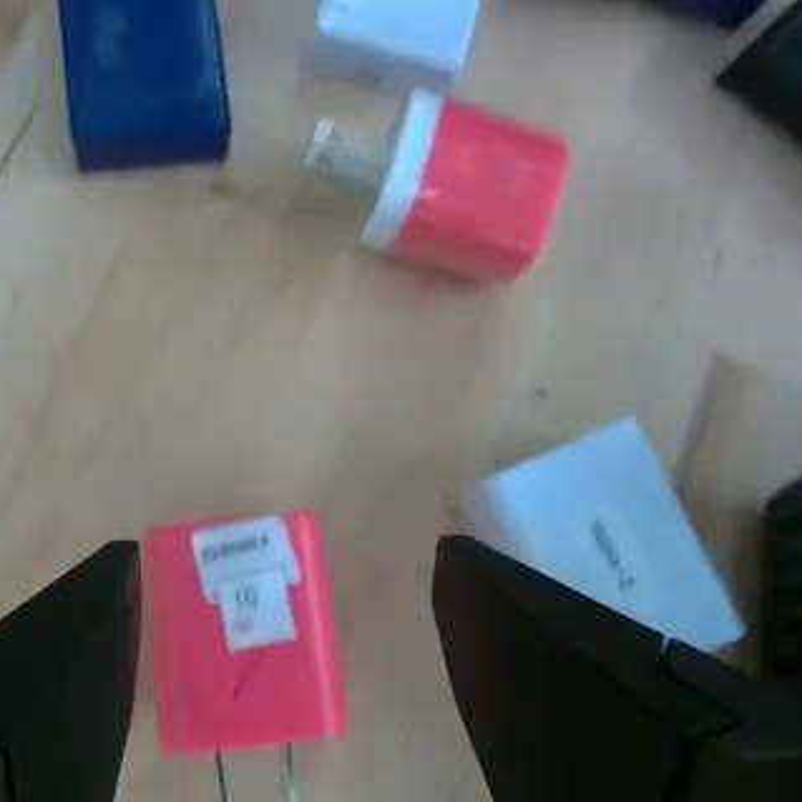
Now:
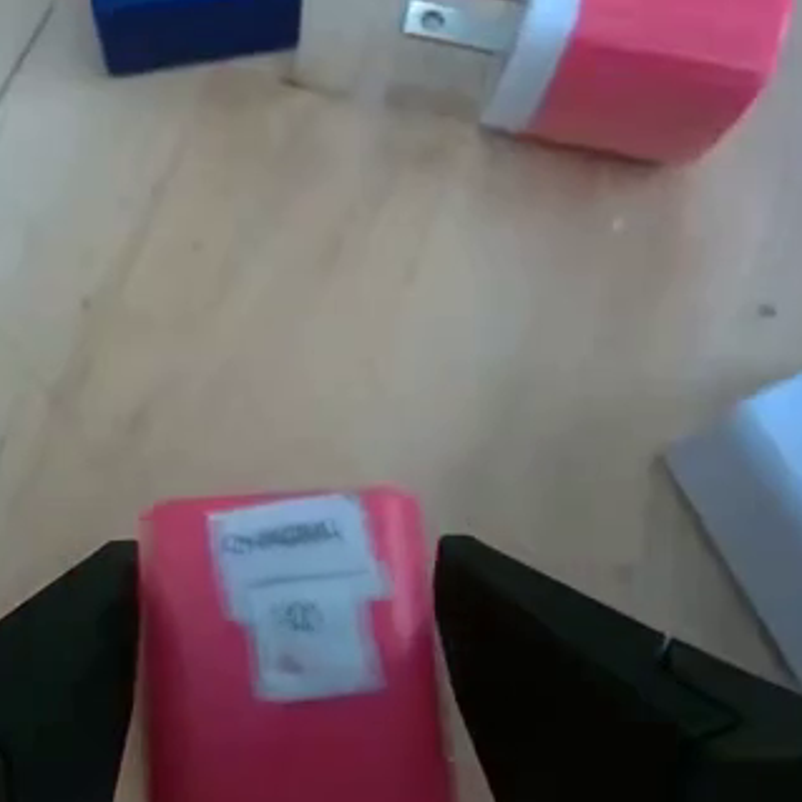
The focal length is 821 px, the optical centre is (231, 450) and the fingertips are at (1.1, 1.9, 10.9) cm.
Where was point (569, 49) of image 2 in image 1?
[415, 204]
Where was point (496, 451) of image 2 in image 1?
[345, 482]
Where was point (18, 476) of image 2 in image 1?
[5, 479]
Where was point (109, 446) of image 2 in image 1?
[71, 460]
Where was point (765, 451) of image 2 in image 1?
[502, 509]
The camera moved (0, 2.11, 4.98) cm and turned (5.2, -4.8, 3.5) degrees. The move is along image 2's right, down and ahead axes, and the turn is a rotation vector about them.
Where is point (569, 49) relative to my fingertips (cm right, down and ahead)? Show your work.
Same point in image 1: (415, 204)
Lens distortion: small
Corrected for the turn = (415, 204) rotated by (-5.2, 4.8, -3.5) degrees = (470, 266)
Disparity in y = 266 - 49 = 217 px
Pixels from centre = 266 - 450 = -184 px
Depth = (focal length × move down - pixels from centre × move ahead) / disparity = (821 × 2.11 - (-184) × 4.98) / 217 = (1732.31 - (-916.32)) / 217 = 2648.63 / 217 = 12.2 cm
Right of the camera = (x - centre x) × depth / focal length = (569 - 231) × 12.2 / 821 = 5.0 cm
Down from the camera = (y - centre y) × depth / focal length = (49 - 450) × 12.2 / 821 = -6.0 cm
Offset = (right, down, depth) - fingertips = (5.0, -6.0, 12.2) - (1.1, 1.9, 10.9) = (3.9, -7.9, 1.3) cm
Would closing now pinch that exact spot? no
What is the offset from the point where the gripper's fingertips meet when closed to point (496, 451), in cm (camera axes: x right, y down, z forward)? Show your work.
Same point in image 1: (345, 482)
Lens distortion: small
Corrected for the turn = (345, 482) rotated by (-5.2, 4.8, -3.5) degrees = (421, 549)
Disparity in y = 549 - 451 = 98 px
Pixels from centre = 549 - 450 = 99 px
Depth = (focal length × move down - pixels from centre × move ahead) / disparity = (821 × 2.11 - 99 × 4.98) / 98 = (1732.31 - 493.02) / 98 = 1239.29 / 98 = 12.6 cm
Right of the camera = (x - centre x) × depth / focal length = (496 - 231) × 12.6 / 821 = 4.1 cm
Down from the camera = (y - centre y) × depth / focal length = (451 - 450) × 12.6 / 821 = 0.0 cm
Offset = (right, down, depth) - fingertips = (4.1, 0.0, 12.6) - (1.1, 1.9, 10.9) = (3.0, -1.9, 1.7) cm
Would closing now pinch that exact spot? no
